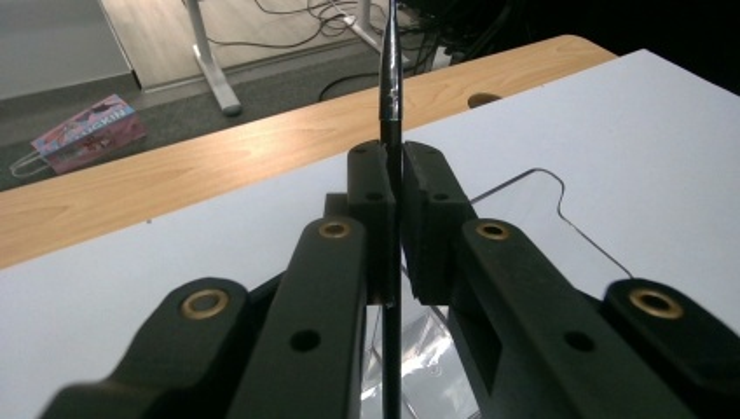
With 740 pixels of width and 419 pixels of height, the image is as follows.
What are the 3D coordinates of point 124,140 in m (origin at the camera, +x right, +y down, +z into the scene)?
(-0.806, -0.227, 1.235)

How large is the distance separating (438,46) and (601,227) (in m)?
1.670

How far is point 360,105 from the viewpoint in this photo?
15.97 inches

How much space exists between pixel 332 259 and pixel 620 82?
0.486 meters

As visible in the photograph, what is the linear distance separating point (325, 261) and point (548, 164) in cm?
31.2

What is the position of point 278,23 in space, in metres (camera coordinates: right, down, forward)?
(-0.455, -0.923, 1.870)

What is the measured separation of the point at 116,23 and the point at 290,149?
1.974 metres

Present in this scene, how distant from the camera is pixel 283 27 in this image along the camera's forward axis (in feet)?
6.093

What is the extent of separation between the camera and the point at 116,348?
204mm

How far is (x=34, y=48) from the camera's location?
1224 mm

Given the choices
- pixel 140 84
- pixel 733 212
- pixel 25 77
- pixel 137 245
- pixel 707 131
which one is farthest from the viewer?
pixel 140 84

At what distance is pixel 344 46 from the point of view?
1801 mm

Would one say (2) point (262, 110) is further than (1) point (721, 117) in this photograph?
Yes

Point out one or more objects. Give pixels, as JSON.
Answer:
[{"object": "pen", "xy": [390, 86]}]

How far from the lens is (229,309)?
6.2 cm

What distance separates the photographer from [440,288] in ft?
0.302

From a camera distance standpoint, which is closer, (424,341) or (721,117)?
(424,341)

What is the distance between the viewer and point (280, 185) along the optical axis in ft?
0.957
